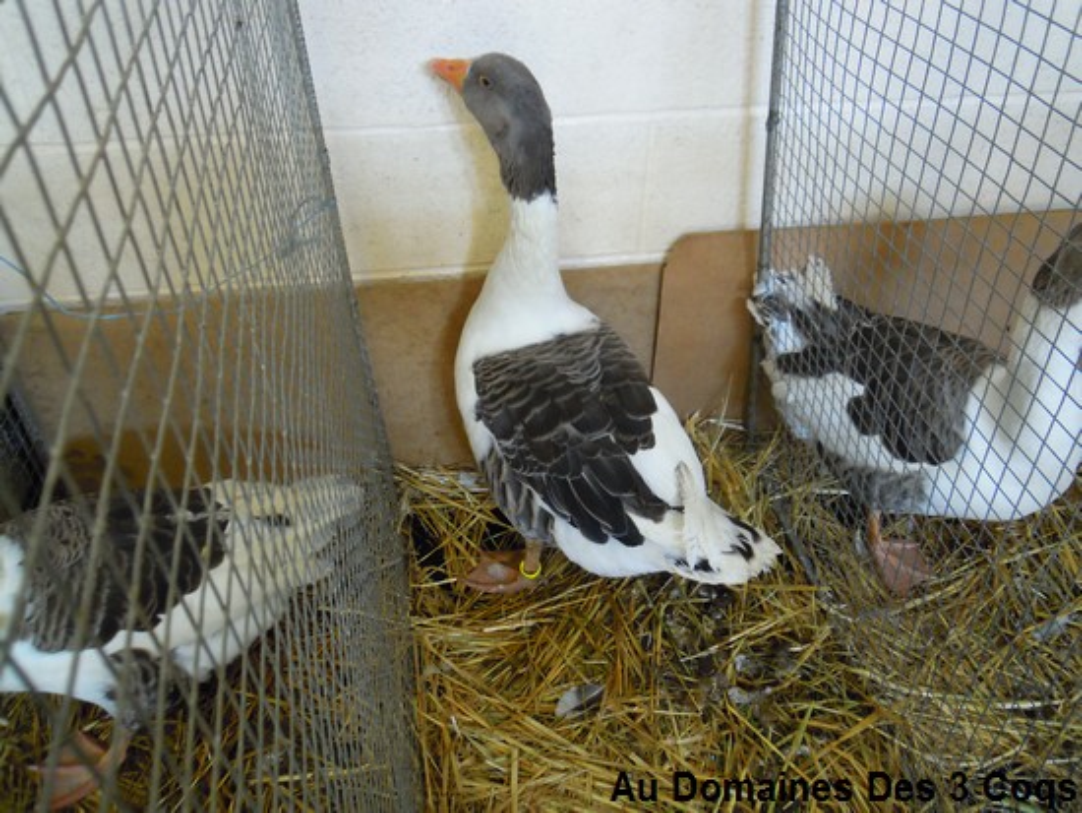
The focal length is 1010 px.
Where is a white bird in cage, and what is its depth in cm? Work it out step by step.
Location: (573, 392)
Edge pixels: (455, 62), (636, 573)
Size in the image = √((636 − 455)² + (573 − 62)²) = 542 px
Actual size ≈ 70.0 cm
Depth = focal length × actual size ÷ size in the image = 1010 × 70.0 ÷ 542 = 130.4 cm
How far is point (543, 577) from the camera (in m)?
1.519
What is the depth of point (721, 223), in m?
1.522
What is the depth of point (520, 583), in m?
1.488
